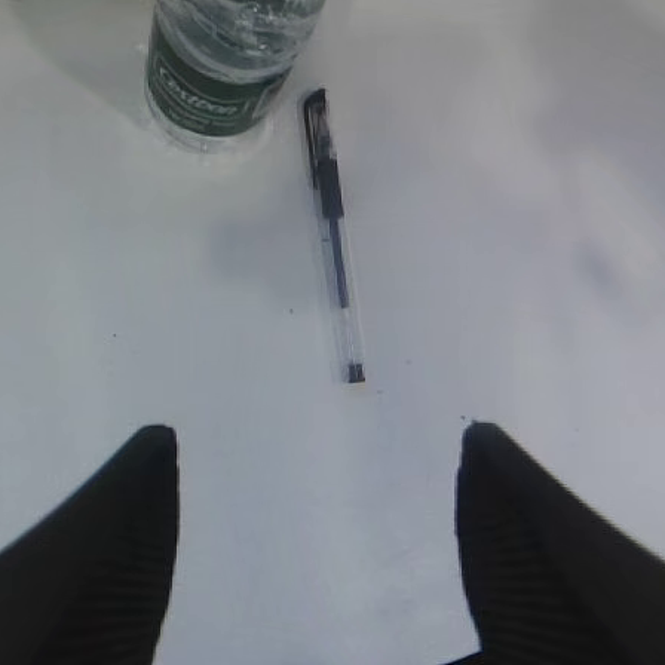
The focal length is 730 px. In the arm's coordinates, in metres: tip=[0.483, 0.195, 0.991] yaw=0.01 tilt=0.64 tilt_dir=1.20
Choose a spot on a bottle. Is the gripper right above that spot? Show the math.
Bottle: pixel (224, 34)
Spot straight below the gripper: (183, 456)
Error right in the image ≈ -0.003 m
Error up in the image ≈ 0.149 m
Image right, in the arm's axes = (cos(yaw), sin(yaw)) = (cos(0.01), sin(0.01)) = (1.000, 0.010)
Image up, in the arm's axes = (-sin(yaw), cos(yaw)) = (-0.010, 1.000)
Move = error right · image right + error up · image up = -0.003 · (1.000, 0.010) + 0.149 · (-0.010, 1.000) = (-0.004, 0.149) m
Goal = tip + move = (0.483, 0.195) + (-0.004, 0.149) = (0.479, 0.344) m
Length of the move = √((-0.004)² + 0.149²) = 0.149 m
Lined up (within 0.02 m)? 0.149 ≥ 0.02, so no
